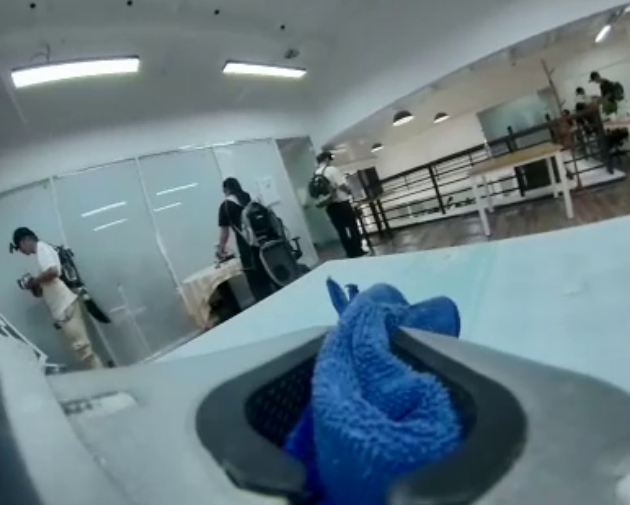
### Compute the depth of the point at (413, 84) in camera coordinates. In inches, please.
114.2 in

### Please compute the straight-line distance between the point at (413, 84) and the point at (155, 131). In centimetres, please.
371.7 cm

